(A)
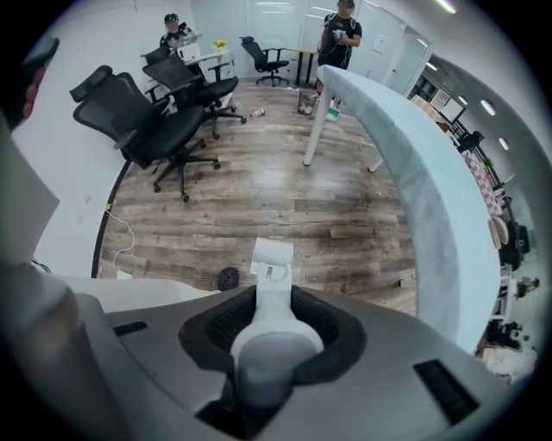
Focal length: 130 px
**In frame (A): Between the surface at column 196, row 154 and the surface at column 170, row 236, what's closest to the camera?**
the surface at column 170, row 236

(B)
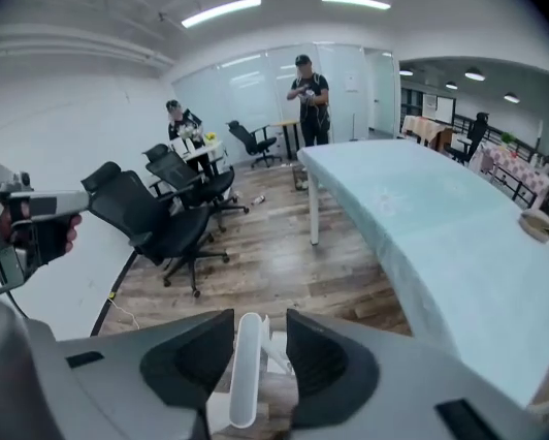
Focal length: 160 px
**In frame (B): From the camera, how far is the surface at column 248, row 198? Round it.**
about 83 inches

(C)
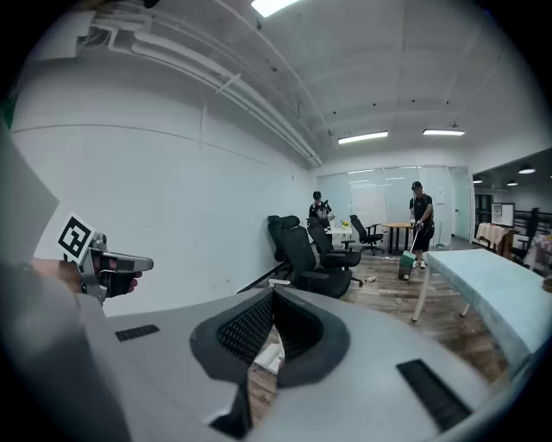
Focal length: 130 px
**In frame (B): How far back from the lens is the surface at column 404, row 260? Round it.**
about 10 inches

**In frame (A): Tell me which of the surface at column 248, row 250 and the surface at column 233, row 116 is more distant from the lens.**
the surface at column 233, row 116

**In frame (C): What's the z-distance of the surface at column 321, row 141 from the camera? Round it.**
about 149 inches

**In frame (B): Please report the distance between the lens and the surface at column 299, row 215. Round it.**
about 64 inches

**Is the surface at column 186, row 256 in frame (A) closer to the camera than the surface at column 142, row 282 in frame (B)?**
yes

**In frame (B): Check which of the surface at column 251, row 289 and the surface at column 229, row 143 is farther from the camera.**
the surface at column 229, row 143

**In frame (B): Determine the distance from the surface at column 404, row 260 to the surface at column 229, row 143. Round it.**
about 157 inches

